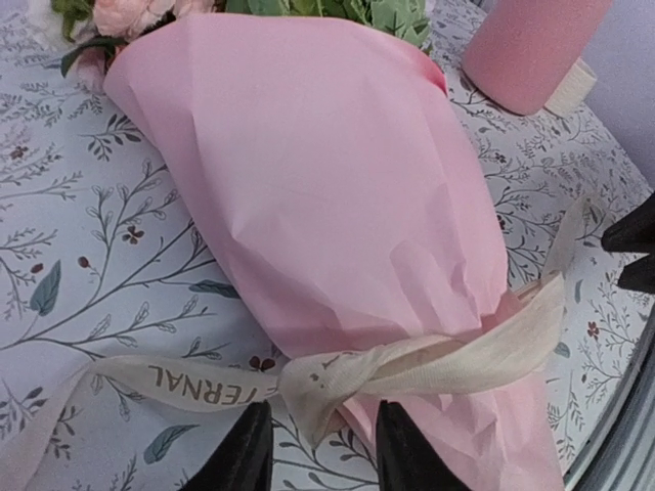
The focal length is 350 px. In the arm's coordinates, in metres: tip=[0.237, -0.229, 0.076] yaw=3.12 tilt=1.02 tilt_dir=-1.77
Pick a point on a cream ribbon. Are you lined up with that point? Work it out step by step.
Cream ribbon: pixel (461, 353)
Going straight down, the gripper lands at: (316, 418)
Error right in the image ~ 0.047 m
Error up in the image ~ 0.019 m
Image right, in the arm's axes = (cos(yaw), sin(yaw)) = (cos(3.12), sin(3.12)) = (-1.000, 0.022)
Image up, in the arm's axes = (-sin(yaw), cos(yaw)) = (-0.022, -1.000)
Move = error right * image right + error up * image up = 0.047 * (-1.000, 0.022) + 0.019 * (-0.022, -1.000) = (-0.047, -0.018) m
Goal = tip + move = (0.237, -0.229) + (-0.047, -0.018) = (0.190, -0.247) m
Length of the move = sqrt((-0.047)**2 + (-0.018)**2) = 0.050 m
Lined up (within 0.02 m)? 0.050 >= 0.02, so no
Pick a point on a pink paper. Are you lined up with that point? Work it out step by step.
Pink paper: pixel (338, 205)
Going straight down, the gripper lands at: (316, 418)
Error right in the image ~ 0.007 m
Error up in the image ~ 0.082 m
Image right, in the arm's axes = (cos(yaw), sin(yaw)) = (cos(3.12), sin(3.12)) = (-1.000, 0.022)
Image up, in the arm's axes = (-sin(yaw), cos(yaw)) = (-0.022, -1.000)
Move = error right * image right + error up * image up = 0.007 * (-1.000, 0.022) + 0.082 * (-0.022, -1.000) = (-0.009, -0.082) m
Goal = tip + move = (0.237, -0.229) + (-0.009, -0.082) = (0.228, -0.311) m
Length of the move = sqrt((-0.009)**2 + (-0.082)**2) = 0.082 m
Lined up (within 0.02 m)? 0.082 >= 0.02, so no
